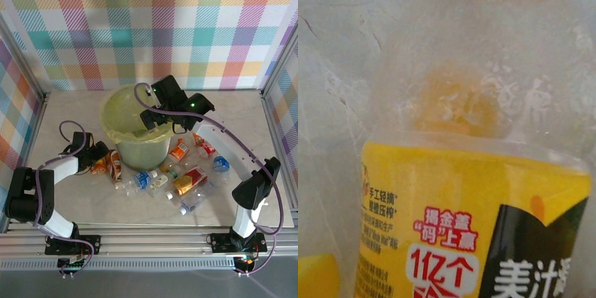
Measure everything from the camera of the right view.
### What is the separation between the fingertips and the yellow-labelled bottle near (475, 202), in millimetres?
~44 millimetres

